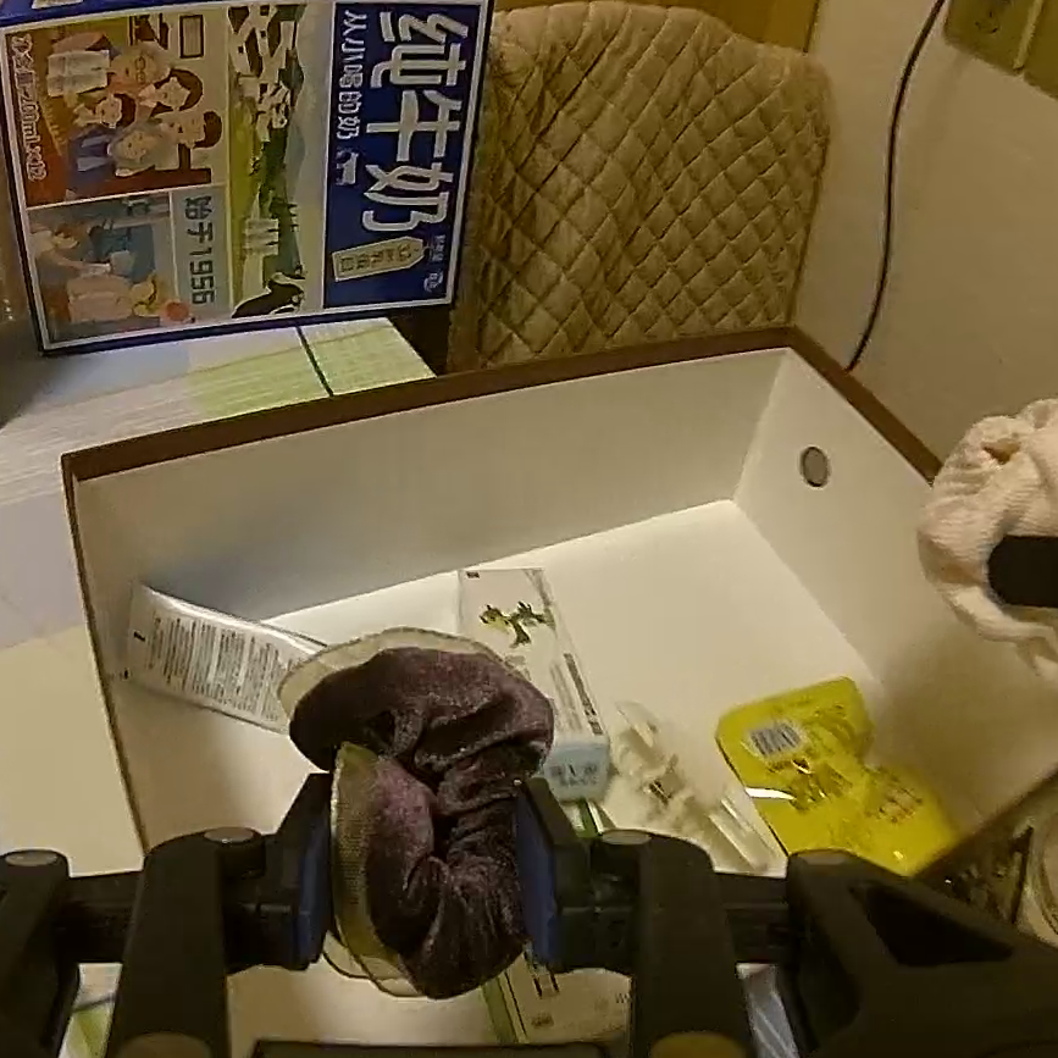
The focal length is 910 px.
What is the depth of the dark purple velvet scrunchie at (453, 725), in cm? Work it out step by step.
True size ≈ 5.3 cm
Edges: (390, 649), (519, 952)
Apparent size = √((519 − 390)² + (952 − 649)²) = 329 px
Distance = focal length × true size ÷ apparent size = 910 × 5.3 ÷ 329 = 14.7 cm
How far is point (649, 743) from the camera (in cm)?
33.8
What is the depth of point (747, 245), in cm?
75.1
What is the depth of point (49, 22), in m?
0.377
